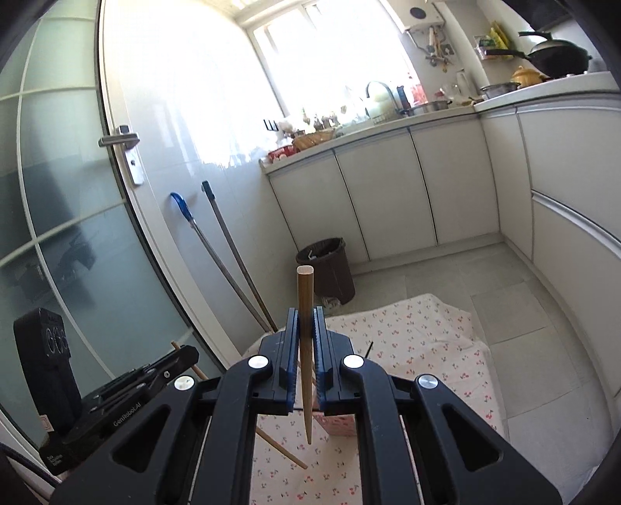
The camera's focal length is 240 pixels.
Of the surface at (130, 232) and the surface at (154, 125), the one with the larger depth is the surface at (154, 125).
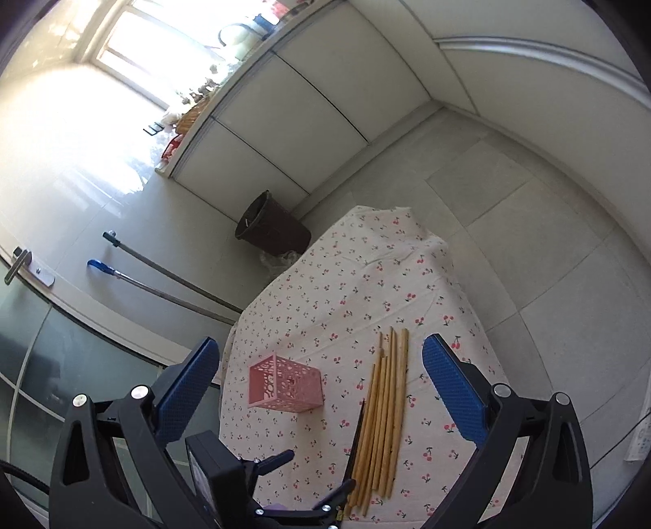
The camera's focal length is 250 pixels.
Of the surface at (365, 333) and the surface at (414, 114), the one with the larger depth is the surface at (414, 114).
